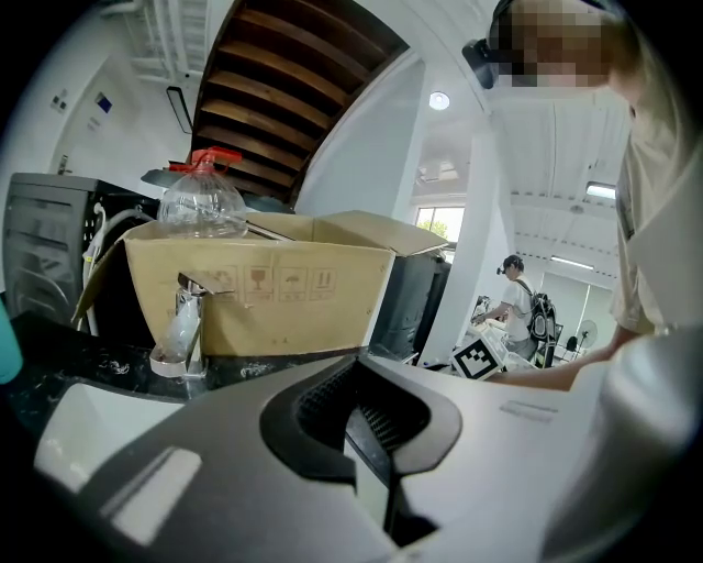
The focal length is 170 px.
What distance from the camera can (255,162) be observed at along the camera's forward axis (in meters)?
1.43

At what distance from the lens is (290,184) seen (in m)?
1.73

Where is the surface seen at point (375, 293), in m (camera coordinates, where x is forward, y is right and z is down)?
(0.405, 0.056, 0.035)

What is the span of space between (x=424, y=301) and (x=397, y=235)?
2.697 ft

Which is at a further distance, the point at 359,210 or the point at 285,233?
the point at 359,210

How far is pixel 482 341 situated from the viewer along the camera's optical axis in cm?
21.3

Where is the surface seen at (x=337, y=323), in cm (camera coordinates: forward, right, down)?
(38.7, -3.5, 10.7)

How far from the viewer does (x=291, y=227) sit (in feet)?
2.38

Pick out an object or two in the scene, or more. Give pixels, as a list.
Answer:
- chrome tap (187, 320)

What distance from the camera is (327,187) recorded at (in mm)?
1306

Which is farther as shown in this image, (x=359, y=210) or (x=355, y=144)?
(x=355, y=144)

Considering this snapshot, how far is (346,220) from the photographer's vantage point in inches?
26.65

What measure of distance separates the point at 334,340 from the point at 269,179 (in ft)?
6.39

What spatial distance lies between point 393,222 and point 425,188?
20.123 ft

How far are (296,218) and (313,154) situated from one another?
1.23 m

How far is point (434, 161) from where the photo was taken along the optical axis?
12.769 ft

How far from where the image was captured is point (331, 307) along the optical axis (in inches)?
14.00

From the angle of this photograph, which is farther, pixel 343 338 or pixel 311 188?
pixel 311 188
